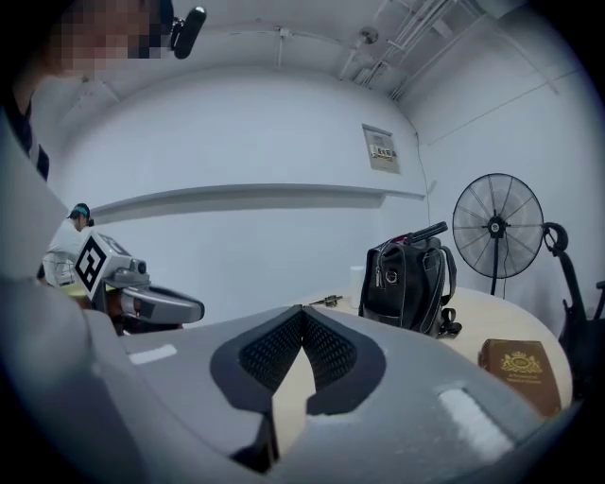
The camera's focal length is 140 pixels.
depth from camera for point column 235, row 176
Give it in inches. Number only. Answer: 36.6
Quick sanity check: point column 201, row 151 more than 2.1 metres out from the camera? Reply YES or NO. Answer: NO
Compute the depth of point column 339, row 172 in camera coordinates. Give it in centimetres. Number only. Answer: 110.4
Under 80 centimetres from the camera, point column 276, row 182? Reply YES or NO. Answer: NO
